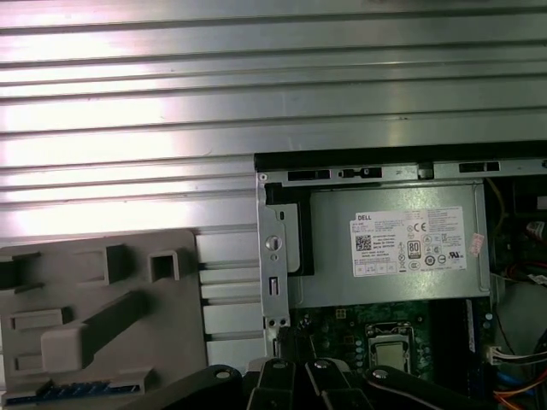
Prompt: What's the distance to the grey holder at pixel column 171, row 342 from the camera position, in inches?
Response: 14.5 in

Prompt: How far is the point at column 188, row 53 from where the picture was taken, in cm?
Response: 38.4 cm

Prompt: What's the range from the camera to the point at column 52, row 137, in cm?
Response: 37.9 cm

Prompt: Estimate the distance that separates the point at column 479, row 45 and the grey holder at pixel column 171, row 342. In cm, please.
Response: 49.0 cm

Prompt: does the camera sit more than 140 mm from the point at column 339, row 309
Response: Yes

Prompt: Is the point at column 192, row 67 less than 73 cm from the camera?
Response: Yes

